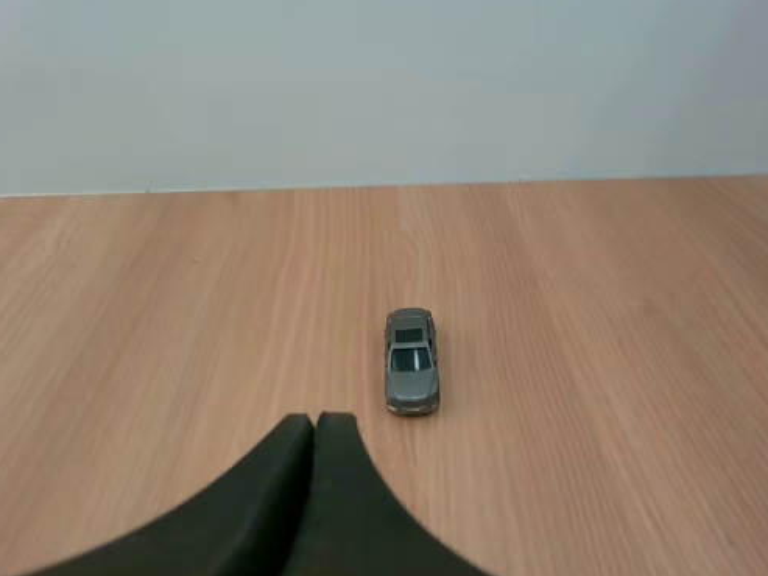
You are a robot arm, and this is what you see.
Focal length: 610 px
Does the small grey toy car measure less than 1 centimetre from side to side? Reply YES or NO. NO
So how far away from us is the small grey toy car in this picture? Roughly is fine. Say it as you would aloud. thirty centimetres
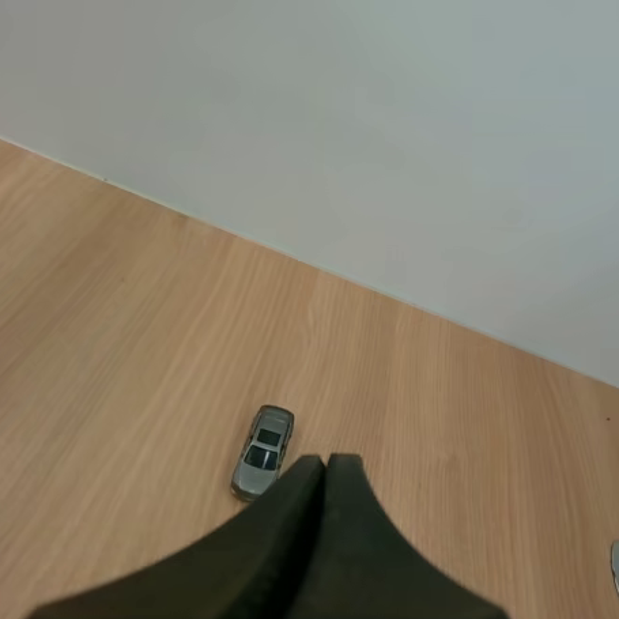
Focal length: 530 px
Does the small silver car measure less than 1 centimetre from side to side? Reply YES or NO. NO
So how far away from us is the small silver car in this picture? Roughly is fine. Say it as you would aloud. thirty-two centimetres
